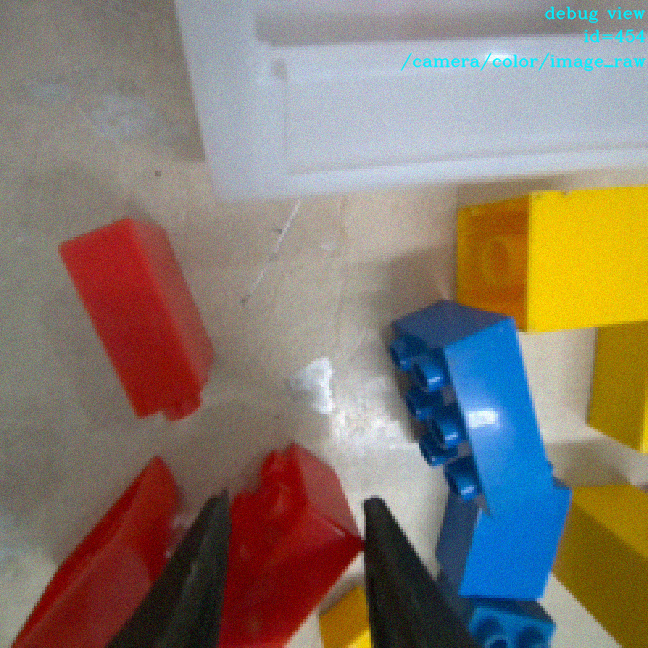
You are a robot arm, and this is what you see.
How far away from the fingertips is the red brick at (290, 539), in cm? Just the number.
0.9
